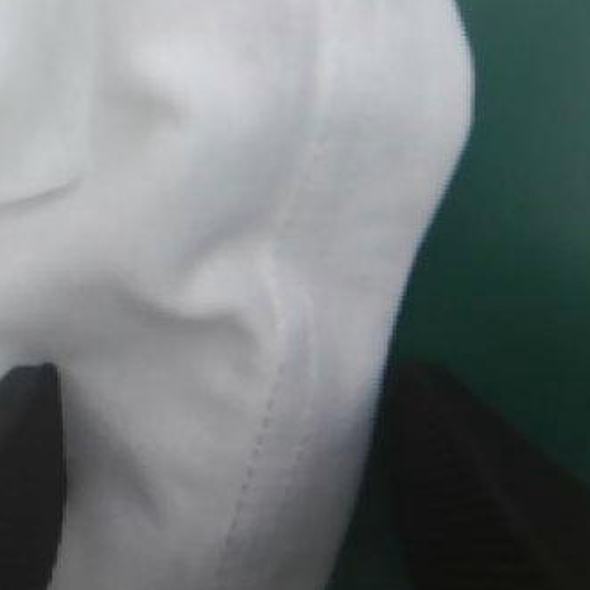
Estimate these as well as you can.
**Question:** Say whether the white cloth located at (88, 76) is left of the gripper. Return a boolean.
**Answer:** true

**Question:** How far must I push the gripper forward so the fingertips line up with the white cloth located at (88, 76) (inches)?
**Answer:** 0.5 inches

